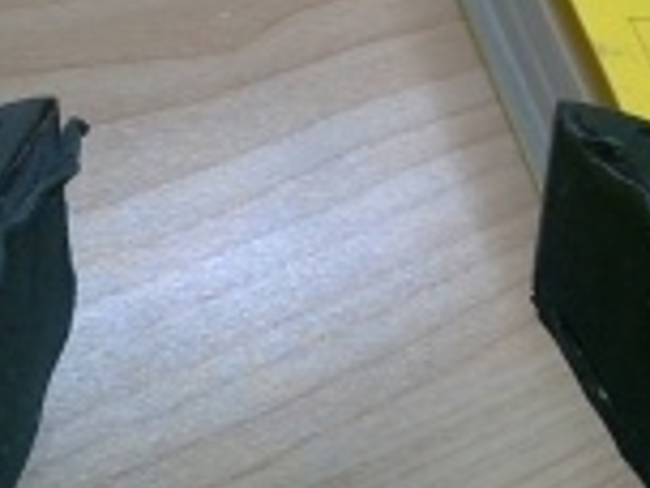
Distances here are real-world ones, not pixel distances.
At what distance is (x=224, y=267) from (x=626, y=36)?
0.09 meters

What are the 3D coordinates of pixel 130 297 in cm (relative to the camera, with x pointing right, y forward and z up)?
(-2.9, 13.6, -0.8)

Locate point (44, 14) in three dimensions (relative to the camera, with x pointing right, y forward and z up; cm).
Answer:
(-4.8, 15.2, 3.9)

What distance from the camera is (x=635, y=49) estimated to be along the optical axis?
0.557 feet

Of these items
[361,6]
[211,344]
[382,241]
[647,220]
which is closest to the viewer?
[647,220]

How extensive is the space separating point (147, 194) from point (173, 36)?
1.31 inches

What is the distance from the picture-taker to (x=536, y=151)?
0.585 feet

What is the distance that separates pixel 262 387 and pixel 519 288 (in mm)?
52

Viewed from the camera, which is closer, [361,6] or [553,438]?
[553,438]

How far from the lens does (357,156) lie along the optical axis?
164 millimetres

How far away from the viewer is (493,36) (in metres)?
0.19

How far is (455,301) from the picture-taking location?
0.16 meters

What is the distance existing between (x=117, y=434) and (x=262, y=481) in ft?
0.07

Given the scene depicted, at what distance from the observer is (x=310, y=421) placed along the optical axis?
0.14 metres

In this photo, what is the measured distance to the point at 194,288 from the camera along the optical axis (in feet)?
0.46

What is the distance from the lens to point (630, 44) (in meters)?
0.17

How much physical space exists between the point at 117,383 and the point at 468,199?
0.07 m

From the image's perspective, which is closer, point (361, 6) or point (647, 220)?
point (647, 220)

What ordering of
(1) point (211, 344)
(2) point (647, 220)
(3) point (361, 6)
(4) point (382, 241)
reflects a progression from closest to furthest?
(2) point (647, 220) → (1) point (211, 344) → (4) point (382, 241) → (3) point (361, 6)

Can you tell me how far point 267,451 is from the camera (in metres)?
0.13

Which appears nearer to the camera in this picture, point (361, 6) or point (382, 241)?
point (382, 241)

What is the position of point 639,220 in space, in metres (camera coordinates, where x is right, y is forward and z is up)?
(0.028, 0.085, 0.002)

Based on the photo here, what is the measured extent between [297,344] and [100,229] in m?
0.04
